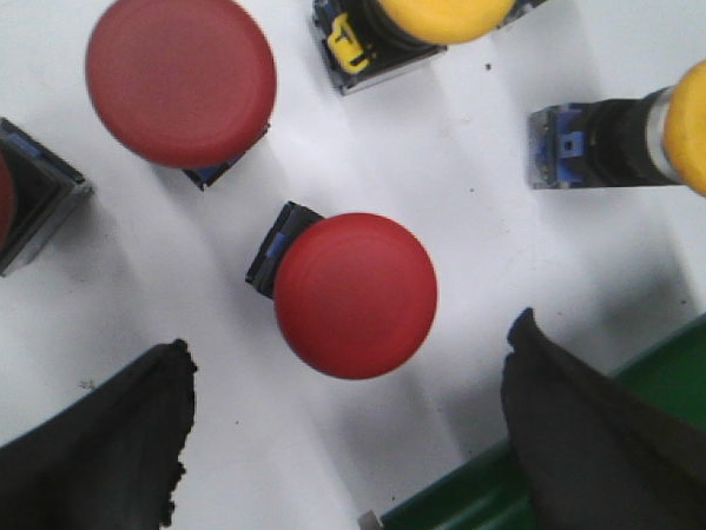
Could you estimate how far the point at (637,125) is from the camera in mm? 168 millimeters.
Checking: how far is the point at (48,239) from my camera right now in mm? 181 millimeters.
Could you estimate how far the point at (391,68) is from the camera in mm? 176 millimeters.
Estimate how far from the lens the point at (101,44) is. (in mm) 113 millimeters.
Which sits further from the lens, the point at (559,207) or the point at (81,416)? The point at (559,207).
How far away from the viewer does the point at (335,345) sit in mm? 130 millimeters.
